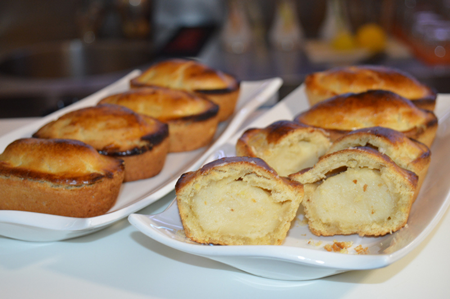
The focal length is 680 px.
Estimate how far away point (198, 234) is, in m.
0.332
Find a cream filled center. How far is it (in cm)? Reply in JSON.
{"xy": [236, 208], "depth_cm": 33.1}
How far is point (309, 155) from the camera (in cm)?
37.8
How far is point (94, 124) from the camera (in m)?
0.406
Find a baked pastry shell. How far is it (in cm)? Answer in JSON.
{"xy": [413, 133], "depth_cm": 39.9}
